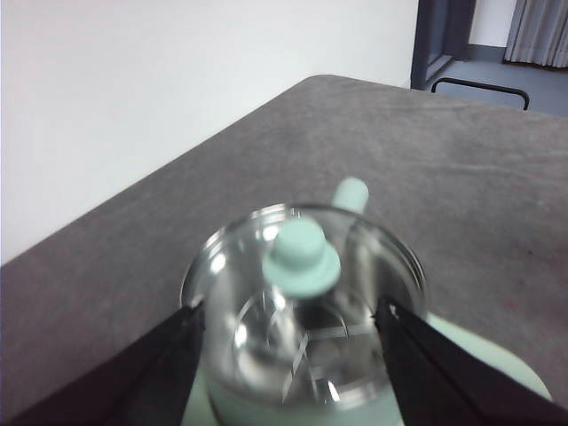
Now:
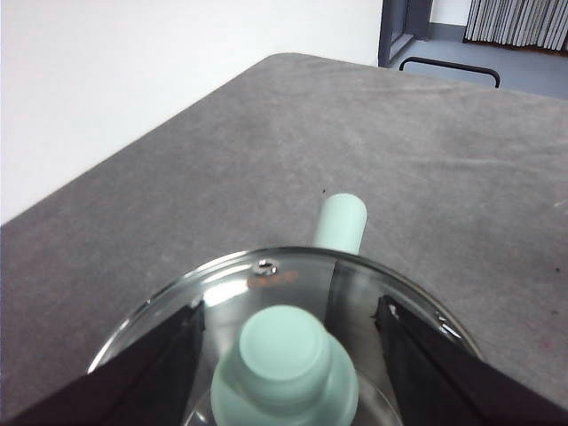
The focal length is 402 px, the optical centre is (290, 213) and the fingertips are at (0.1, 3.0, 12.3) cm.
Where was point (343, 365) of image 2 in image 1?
[332, 255]
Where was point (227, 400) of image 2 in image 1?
[270, 265]
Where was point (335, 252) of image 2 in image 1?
[341, 209]
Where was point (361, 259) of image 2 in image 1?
[358, 215]
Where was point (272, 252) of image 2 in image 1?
[299, 205]
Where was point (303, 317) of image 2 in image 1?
[312, 225]
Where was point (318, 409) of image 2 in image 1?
[315, 270]
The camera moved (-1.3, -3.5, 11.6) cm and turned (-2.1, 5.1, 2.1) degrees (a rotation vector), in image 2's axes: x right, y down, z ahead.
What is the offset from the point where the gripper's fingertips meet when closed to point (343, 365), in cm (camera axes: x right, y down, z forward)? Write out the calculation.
In image 1: (332, 255)
Lens distortion: small
Without the rotation = (332, 255) rotated by (2.1, -5.1, -2.1) degrees = (297, 239)
Shift in y = 239 - 365 = -126 px
Pixels from centre = 239 - 213 = 26 px
Depth = (focal length × move down - pixels from centre × move ahead) / shift = (402 × (-3.5) - 26 × 11.6) / (-126) = (-1407 - 301.6) / (-126) = -1708.6 / (-126) = 13.6 cm
Right of the camera = (x - centre x) × depth / focal length = (343 - 290) × 13.6 / 402 = 1.8 cm
Down from the camera = (y - centre y) × depth / focal length = (365 - 213) × 13.6 / 402 = 5.1 cm
From the fingertips = (right, down, depth) - fingertips = (1.8, 5.1, 13.6) - (0.1, 3.0, 12.3) = (1.7, 2.1, 1.3) cm
Between the fingers? no
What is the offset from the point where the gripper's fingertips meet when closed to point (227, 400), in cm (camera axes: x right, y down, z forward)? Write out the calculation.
In image 1: (270, 265)
Lens distortion: small
Without the rotation = (270, 265) rotated by (2.1, -5.1, -2.1) degrees = (236, 252)
Shift in y = 252 - 400 = -148 px
Pixels from centre = 252 - 213 = 39 px
Depth = (focal length × move down - pixels from centre × move ahead) / shift = (402 × (-3.5) - 39 × 11.6) / (-148) = (-1407 - 452.4) / (-148) = -1859.4 / (-148) = 12.6 cm
Right of the camera = (x - centre x) × depth / focal length = (227 - 290) × 12.6 / 402 = -2.0 cm
Down from the camera = (y - centre y) × depth / focal length = (400 - 213) × 12.6 / 402 = 5.9 cm
From the fingertips = (right, down, depth) - fingertips = (-2.0, 5.9, 12.6) - (0.1, 3.0, 12.3) = (-2.1, 2.9, 0.3) cm
Between the fingers? no
